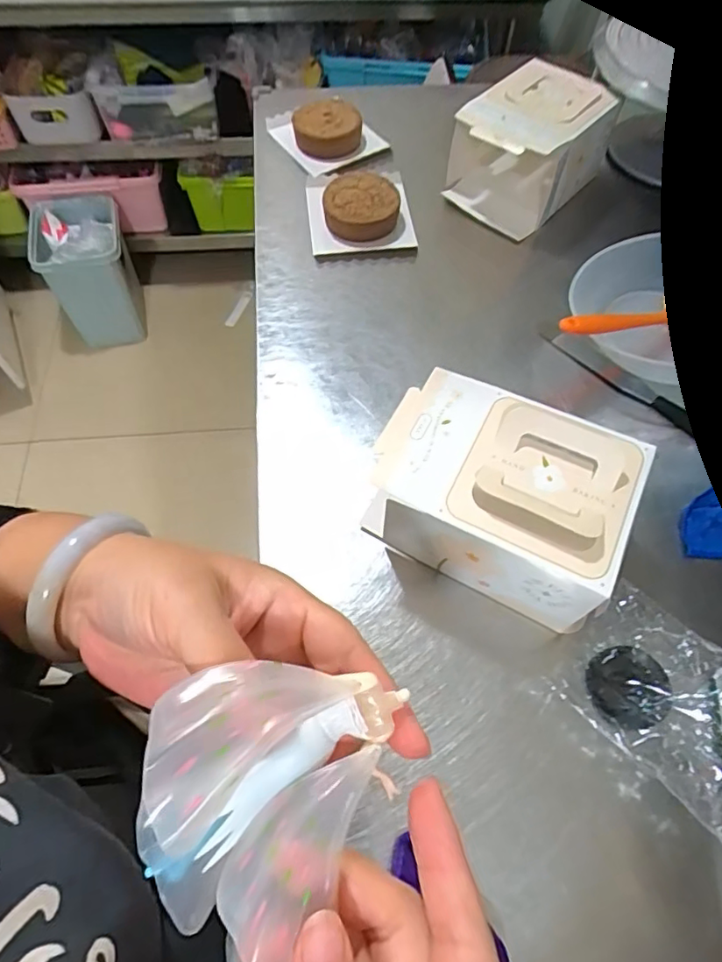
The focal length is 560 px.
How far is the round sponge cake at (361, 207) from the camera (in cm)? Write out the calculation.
Opposite edges: (322, 206), (400, 206)
Physical size ≈ 9.9 cm
Size in pixels = 400 − 322 = 78 px
Depth = focal length × physical size ÷ size in pixels = 560 × 9.9 ÷ 78 = 71.1 cm
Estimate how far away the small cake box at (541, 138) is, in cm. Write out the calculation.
Opposite edges: (591, 79), (461, 211)
Physical size ≈ 24.3 cm
Size in pixels = √((591 − 461)² + (211 − 79)²) = 185 px
Depth = focal length × physical size ÷ size in pixels = 560 × 24.3 ÷ 185 = 73.6 cm
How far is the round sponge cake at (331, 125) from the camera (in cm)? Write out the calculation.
Opposite edges: (292, 127), (362, 127)
Physical size ≈ 9.8 cm
Size in pixels = 362 − 292 = 70 px
Depth = focal length × physical size ÷ size in pixels = 560 × 9.8 ÷ 70 = 78.4 cm
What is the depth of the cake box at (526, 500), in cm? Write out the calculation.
Opposite edges: (373, 451), (626, 547)
Physical size ≈ 22.9 cm
Size in pixels = √((626 − 373)² + (547 − 451)²) = 271 px
Depth = focal length × physical size ÷ size in pixels = 560 × 22.9 ÷ 271 = 47.3 cm
